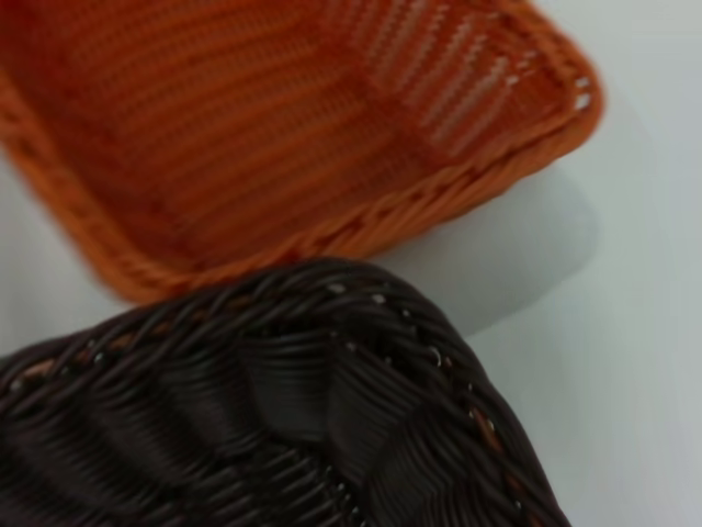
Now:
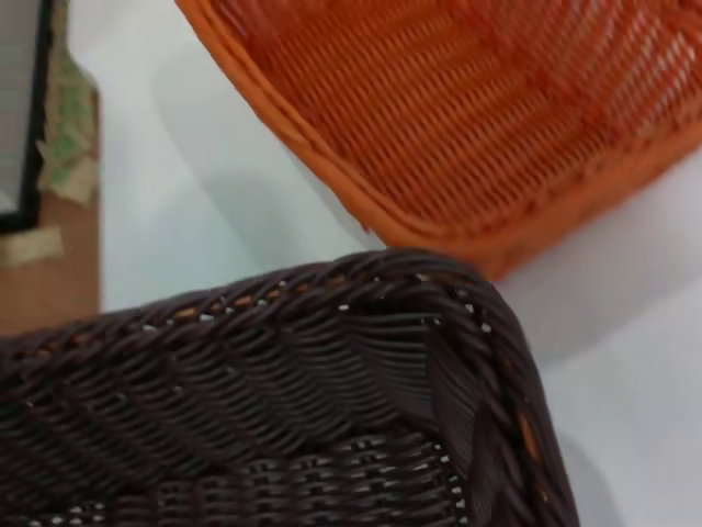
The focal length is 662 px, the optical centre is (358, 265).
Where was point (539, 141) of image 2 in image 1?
[344, 154]
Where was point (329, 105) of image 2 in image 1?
[100, 76]
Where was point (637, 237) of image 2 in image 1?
[433, 279]
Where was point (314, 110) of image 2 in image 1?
[80, 78]
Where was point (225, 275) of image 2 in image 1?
out of view
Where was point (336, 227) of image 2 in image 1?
hidden
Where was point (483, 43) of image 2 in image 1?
[299, 26]
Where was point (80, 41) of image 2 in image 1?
out of view
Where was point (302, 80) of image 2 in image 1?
[70, 38]
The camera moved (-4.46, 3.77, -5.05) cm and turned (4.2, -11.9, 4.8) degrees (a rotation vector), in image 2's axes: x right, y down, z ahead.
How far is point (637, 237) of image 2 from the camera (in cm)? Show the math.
Match in image 1: (433, 279)
Lens distortion: small
With the camera's turn undone = (433, 279) rotated by (-4.2, 11.9, -4.8) degrees = (581, 317)
Disparity in y = 317 - 237 = 80 px
Pixels from centre = 317 - 265 = 52 px
Depth = (focal length * move down - pixels from centre * move ahead) / disparity = (662 * 3.77 - 52 * (-5.05)) / 80 = (2495.74 - (-262.6)) / 80 = 2758.34 / 80 = 34.5 cm
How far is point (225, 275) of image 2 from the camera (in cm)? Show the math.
Match in image 1: out of view, so can't triangulate
Estimated depth ≈ 36.3 cm
